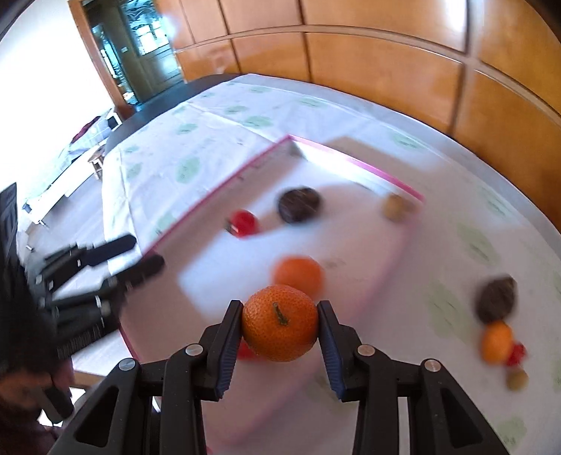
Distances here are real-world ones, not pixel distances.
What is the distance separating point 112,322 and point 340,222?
212 millimetres

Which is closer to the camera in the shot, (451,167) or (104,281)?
(104,281)

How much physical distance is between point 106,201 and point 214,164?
252 mm

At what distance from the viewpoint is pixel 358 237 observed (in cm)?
21.5

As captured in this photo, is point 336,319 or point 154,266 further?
point 154,266

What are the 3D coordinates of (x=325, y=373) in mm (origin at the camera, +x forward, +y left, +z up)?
(151, -35, -114)

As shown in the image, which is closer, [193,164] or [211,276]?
[211,276]

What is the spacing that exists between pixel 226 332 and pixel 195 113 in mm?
573

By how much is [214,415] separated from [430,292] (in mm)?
220

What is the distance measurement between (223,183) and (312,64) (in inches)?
17.73

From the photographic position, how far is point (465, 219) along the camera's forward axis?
0.687 feet

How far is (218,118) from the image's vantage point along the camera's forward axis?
440 millimetres

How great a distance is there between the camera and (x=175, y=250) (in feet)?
0.77

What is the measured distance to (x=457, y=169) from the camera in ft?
0.84

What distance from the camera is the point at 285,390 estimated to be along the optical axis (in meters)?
0.14

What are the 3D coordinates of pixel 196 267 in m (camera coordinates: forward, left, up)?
(0.221, 0.086, -0.040)

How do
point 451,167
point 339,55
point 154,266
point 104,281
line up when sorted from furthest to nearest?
point 339,55
point 451,167
point 154,266
point 104,281

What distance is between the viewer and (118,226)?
0.29 metres

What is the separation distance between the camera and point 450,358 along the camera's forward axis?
0.13m

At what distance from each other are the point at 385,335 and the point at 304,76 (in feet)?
2.01

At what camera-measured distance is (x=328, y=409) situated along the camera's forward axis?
13.3 cm

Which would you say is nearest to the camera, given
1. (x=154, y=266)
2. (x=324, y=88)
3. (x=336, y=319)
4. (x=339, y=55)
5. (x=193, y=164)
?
(x=336, y=319)

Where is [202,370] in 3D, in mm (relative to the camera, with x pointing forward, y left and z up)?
(65, 27, -49)
